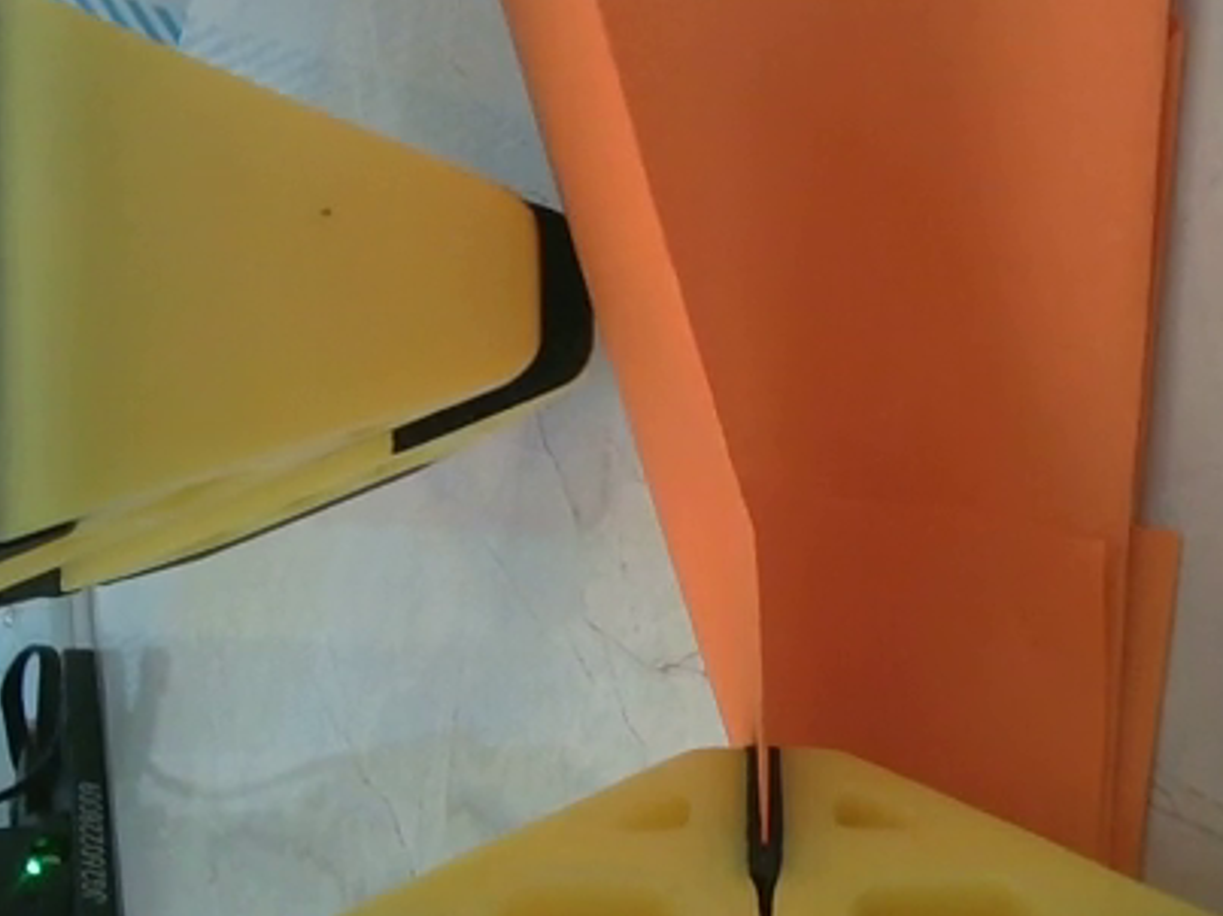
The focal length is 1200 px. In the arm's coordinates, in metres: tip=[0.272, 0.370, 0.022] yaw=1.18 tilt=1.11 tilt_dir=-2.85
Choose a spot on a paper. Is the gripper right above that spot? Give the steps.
Paper: pixel (918, 180)
Spot straight below the gripper: (903, 807)
Gap right in the picture ≈ 0.015 m
Gap up in the picture ≈ 0.050 m
Picture right, in the arm's axes = (cos(yaw), sin(yaw)) = (cos(1.18), sin(1.18)) = (0.381, 0.925)
Picture up, in the arm's axes = (-sin(yaw), cos(yaw)) = (-0.925, 0.381)
Move = gap right * picture right + gap up * picture up = 0.015 * (0.381, 0.925) + 0.050 * (-0.925, 0.381) = (-0.041, 0.033) m
Goal = tip + move = (0.272, 0.370) + (-0.041, 0.033) = (0.231, 0.403) m
Distance to move = sqrt((-0.041)^2 + 0.033^2) = 0.053 m
Lined up (within 0.02 m)? 0.053 >= 0.02, so no
